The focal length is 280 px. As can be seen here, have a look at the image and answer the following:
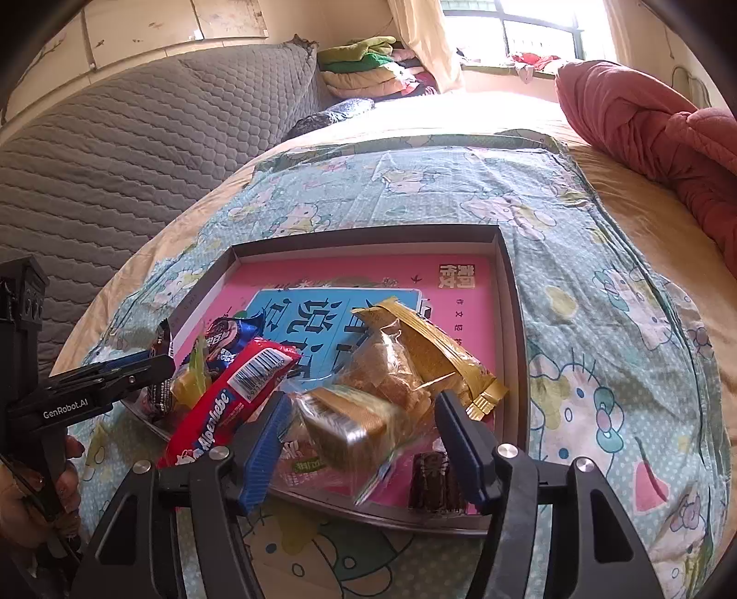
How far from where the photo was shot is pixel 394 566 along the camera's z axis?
3.91 inches

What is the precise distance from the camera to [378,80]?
120.9cm

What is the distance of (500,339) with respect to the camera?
171mm

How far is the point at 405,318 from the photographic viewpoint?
16.9 cm

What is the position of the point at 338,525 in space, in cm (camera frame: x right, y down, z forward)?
(-1.4, 10.6, 12.0)

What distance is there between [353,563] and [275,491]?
5.6cm

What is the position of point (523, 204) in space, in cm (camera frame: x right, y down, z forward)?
(19.5, -14.5, 28.6)

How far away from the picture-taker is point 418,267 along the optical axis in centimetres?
24.2

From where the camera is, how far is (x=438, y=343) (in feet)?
0.495

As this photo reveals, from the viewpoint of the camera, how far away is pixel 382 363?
139mm

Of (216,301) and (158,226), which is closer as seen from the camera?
(216,301)

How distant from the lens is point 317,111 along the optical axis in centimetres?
117.7

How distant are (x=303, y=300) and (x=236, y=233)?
0.247 meters

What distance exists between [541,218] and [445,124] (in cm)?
53.4

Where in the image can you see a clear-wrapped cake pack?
[354,425]

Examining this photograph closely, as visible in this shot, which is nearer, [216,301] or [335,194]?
[216,301]

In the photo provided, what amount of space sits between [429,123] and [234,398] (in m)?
0.821

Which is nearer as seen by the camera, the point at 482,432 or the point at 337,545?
the point at 482,432
